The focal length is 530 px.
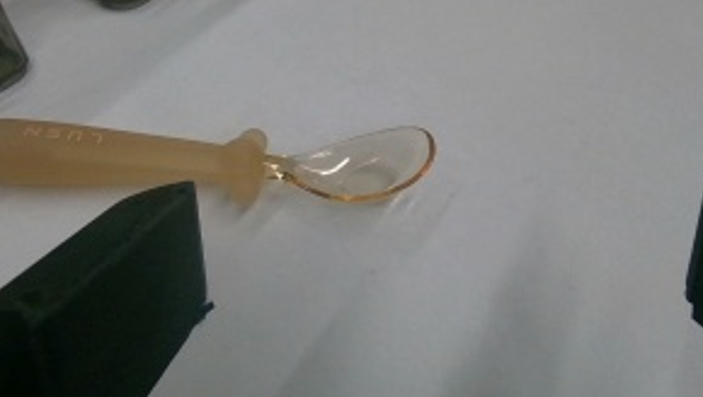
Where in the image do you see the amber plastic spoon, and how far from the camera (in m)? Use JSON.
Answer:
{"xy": [187, 158], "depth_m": 0.152}

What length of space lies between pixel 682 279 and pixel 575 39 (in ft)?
0.37

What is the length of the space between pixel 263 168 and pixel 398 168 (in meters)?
0.04

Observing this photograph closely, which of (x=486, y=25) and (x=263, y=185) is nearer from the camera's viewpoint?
(x=263, y=185)

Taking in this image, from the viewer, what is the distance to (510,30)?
21.2 cm

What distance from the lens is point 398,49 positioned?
20.0 cm

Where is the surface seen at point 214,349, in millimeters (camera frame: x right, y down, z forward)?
(-32, 36, 130)

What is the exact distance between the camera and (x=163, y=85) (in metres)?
0.18

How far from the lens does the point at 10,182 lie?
0.494 ft

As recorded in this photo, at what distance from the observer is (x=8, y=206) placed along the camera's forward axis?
0.494ft

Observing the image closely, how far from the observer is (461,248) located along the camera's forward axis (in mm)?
149

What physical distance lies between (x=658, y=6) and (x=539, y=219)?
151mm

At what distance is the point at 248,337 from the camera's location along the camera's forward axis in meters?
0.13

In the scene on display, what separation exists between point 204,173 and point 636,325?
12.6cm

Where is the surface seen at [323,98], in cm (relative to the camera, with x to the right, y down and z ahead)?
(-0.9, -3.5, 18.2)

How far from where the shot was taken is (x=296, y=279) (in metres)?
0.14

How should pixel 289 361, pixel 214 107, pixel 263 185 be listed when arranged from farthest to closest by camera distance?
pixel 214 107, pixel 263 185, pixel 289 361

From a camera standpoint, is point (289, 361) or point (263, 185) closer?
point (289, 361)
